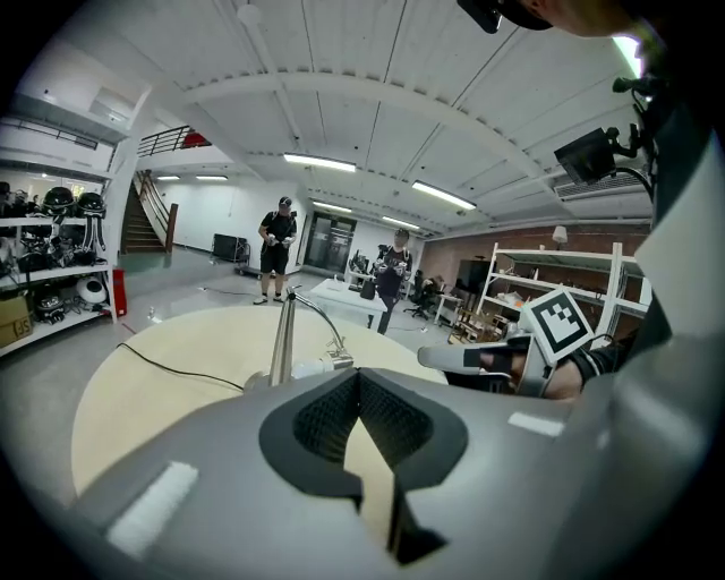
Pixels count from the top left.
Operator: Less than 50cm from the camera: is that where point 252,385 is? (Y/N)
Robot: Y
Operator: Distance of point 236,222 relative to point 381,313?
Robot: 489cm
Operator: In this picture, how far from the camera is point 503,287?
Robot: 284cm
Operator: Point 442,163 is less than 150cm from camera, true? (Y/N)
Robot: N
